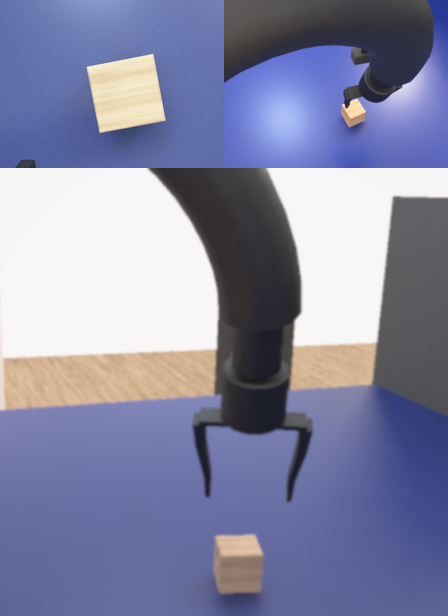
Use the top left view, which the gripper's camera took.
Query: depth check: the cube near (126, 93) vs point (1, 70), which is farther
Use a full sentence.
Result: Comparing how far the cube near (126, 93) and point (1, 70) are from the camera, the farther is point (1, 70).
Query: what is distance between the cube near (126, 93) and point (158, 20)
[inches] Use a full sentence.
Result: The Euclidean distance from the cube near (126, 93) to point (158, 20) measures 3.2 inches.
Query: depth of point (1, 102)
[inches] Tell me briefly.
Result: The depth of point (1, 102) is 9.2 inches.
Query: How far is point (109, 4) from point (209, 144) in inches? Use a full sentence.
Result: Measured point to point, point (109, 4) and point (209, 144) are 6.0 inches apart.
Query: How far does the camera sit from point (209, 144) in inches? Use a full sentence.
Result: Relative to the camera, point (209, 144) sits at a depth of 8.5 inches.
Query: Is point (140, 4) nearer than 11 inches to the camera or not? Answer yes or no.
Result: Yes.
